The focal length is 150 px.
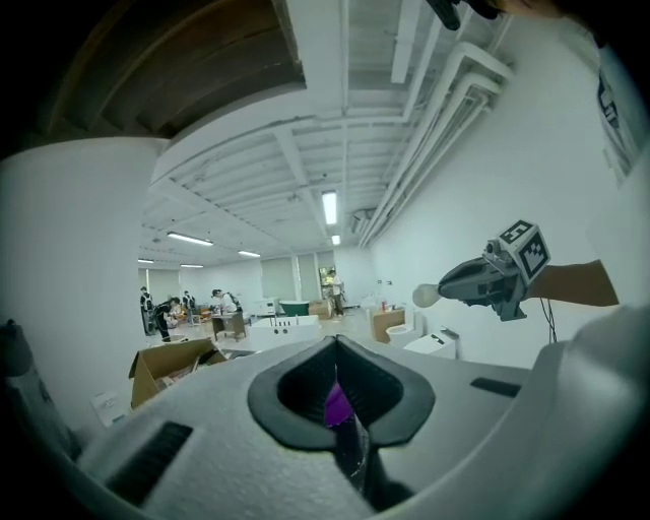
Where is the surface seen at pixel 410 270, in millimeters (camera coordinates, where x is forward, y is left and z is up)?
(2692, -1529, -191)

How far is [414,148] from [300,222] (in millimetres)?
2959

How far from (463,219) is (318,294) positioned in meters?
4.18

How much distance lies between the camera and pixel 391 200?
7.601 feet

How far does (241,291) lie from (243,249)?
1.47 meters

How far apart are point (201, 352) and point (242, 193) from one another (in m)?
2.19

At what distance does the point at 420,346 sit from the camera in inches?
62.26

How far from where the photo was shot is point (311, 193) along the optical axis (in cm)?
214.1

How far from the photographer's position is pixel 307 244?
4.74 meters

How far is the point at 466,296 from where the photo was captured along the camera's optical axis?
7.68 inches

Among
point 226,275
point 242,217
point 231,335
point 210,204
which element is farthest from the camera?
point 226,275

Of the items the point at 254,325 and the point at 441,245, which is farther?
the point at 254,325

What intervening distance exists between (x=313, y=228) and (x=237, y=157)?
2.81 metres

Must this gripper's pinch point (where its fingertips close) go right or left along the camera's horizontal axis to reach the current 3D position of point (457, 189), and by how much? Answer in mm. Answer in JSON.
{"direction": "right", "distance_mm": 1357}

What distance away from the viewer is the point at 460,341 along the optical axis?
1378 millimetres

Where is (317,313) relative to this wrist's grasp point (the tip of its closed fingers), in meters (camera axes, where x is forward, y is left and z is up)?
(4.487, 0.382, -1.583)

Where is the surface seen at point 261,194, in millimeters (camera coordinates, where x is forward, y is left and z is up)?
(2202, 1073, 1046)

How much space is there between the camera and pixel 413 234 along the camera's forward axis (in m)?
2.43

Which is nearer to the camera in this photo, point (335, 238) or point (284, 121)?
point (284, 121)

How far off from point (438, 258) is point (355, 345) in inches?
90.35

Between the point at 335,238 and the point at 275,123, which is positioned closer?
the point at 275,123

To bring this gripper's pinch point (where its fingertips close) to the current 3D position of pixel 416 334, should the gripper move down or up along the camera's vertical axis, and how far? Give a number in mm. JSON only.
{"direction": "down", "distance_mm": 1164}

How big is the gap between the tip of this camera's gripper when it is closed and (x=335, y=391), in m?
0.26

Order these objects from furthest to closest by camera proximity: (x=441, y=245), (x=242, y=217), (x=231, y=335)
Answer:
(x=231, y=335), (x=242, y=217), (x=441, y=245)

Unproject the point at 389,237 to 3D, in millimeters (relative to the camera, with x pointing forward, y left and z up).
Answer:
(3577, -1460, 571)

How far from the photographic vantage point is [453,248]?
1.52 m

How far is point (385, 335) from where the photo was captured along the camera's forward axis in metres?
2.58
